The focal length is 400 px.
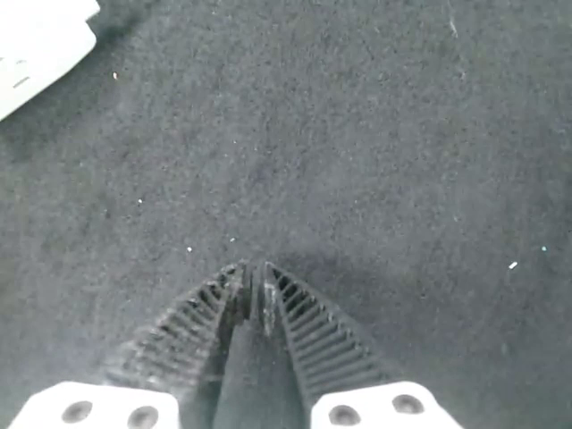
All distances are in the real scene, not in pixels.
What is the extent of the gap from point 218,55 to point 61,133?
0.199ft

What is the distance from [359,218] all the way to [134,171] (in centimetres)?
7.7

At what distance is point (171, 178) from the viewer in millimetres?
136

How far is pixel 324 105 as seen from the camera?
13.7 cm

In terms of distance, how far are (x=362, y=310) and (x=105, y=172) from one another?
9.7 cm

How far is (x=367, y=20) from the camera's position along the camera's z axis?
145mm

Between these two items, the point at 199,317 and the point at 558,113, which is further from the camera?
the point at 558,113

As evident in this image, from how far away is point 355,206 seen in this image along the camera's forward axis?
134 mm

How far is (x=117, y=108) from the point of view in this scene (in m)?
0.14

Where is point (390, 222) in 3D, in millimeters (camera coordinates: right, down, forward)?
(36, 4, 133)

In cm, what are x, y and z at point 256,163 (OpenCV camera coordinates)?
(-0.8, -1.5, 13.6)

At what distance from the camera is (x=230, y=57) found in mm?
141

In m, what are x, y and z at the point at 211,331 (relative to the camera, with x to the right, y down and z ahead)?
(-0.016, 0.028, 0.094)

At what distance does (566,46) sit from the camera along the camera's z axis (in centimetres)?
14.4

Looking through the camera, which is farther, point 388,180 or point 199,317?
point 388,180

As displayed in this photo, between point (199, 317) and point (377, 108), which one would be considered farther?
point (377, 108)

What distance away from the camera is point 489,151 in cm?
13.7

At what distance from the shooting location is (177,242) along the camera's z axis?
0.442 ft

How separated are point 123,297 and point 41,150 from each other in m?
0.06

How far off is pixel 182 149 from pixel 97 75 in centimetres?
4.3

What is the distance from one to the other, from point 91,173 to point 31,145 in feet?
0.09
